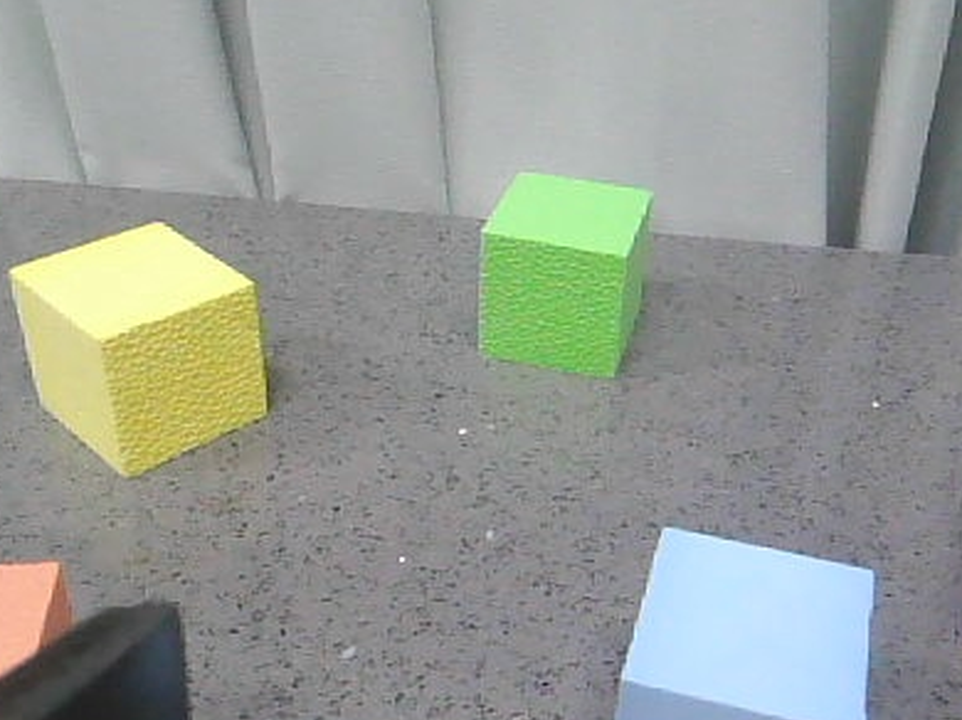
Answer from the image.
Which is nearer the left edge of the frame, the green cube at (563,252) or the yellow cube at (141,326)?
the yellow cube

Which side of the frame, right or left, is free of the yellow cube at (141,326)?
right

